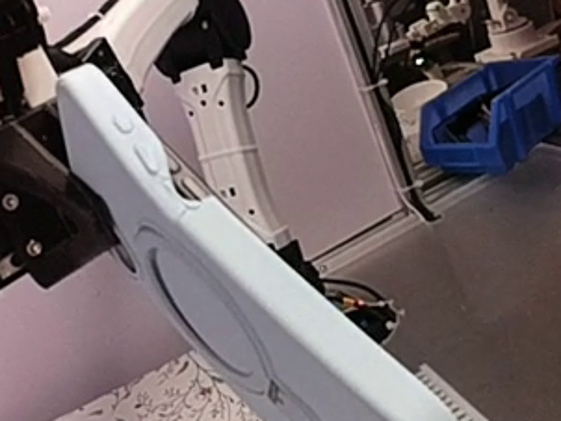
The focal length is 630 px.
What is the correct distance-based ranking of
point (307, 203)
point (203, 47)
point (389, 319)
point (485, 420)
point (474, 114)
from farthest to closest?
point (474, 114) > point (307, 203) > point (389, 319) > point (203, 47) > point (485, 420)

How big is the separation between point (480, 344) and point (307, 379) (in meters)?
0.501

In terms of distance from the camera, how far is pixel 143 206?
0.523ft

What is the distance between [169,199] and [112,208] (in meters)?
0.048

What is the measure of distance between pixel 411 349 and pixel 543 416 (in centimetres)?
18.0

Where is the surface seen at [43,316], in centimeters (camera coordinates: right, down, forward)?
(-31.9, 14.3, 80.6)

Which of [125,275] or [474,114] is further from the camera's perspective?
[474,114]

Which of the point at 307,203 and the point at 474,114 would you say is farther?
the point at 474,114

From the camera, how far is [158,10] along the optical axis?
0.505 m

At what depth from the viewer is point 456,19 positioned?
4.312ft

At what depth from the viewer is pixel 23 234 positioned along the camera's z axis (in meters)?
0.244

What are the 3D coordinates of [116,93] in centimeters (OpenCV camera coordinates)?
(-4.5, -3.1, 16.7)

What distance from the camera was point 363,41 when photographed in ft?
2.699

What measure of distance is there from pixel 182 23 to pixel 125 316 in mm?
441

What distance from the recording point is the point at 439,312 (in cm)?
67.1

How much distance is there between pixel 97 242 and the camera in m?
0.220

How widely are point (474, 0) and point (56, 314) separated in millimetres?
1090

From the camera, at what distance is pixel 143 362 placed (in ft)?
2.822

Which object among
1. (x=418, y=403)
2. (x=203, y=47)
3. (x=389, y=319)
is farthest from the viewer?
(x=389, y=319)

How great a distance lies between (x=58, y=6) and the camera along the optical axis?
72.1cm

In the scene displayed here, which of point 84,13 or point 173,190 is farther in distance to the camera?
point 84,13

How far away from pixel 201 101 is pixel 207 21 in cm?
7.7

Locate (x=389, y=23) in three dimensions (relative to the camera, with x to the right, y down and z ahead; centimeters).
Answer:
(14.4, -25.4, 82.2)
